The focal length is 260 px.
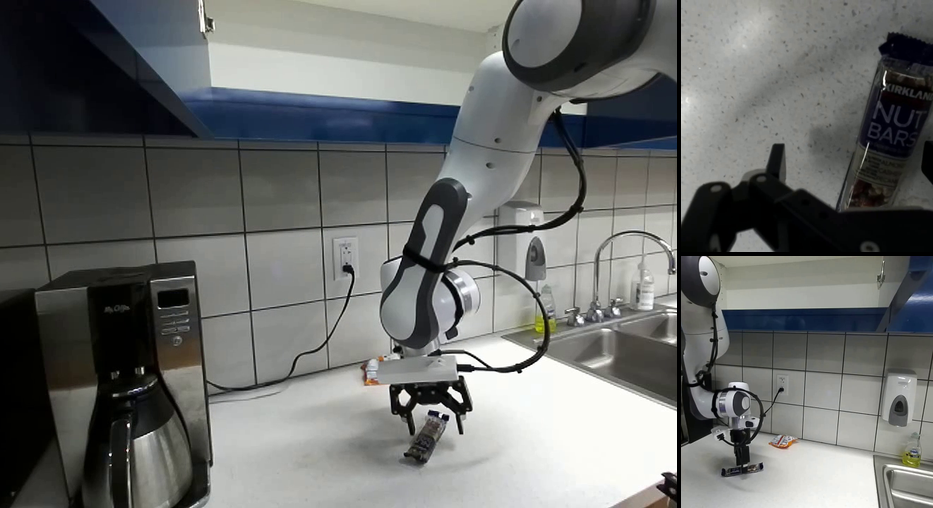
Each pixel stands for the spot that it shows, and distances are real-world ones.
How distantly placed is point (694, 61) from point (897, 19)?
0.143 metres

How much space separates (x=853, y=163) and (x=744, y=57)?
107 millimetres

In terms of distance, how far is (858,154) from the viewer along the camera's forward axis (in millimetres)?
174

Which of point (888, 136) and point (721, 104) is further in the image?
point (721, 104)

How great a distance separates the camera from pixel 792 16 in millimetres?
165

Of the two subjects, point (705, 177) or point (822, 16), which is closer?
point (822, 16)

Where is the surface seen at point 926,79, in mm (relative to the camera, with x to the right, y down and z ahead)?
(70, -27, 149)

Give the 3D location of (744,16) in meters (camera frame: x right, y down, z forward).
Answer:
(-0.042, -0.073, 0.170)

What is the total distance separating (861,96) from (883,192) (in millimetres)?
67

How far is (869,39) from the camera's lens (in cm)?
16.1

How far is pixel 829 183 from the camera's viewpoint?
0.201 meters

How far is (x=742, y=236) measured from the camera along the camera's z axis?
238 millimetres

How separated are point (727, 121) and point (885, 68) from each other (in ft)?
0.403

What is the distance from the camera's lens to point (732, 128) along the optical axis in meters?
0.200

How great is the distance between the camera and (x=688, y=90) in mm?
196

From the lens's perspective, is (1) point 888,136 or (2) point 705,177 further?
(2) point 705,177

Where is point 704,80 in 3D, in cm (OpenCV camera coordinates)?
(-7.7, -3.4, 19.1)

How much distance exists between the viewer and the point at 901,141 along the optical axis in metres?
0.159

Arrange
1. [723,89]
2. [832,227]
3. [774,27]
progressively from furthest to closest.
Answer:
[723,89] → [774,27] → [832,227]

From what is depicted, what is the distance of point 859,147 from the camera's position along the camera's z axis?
17.2cm

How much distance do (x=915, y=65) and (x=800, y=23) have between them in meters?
0.076

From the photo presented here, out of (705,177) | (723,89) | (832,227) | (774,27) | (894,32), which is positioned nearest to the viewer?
(832,227)

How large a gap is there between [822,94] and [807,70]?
0.020 m
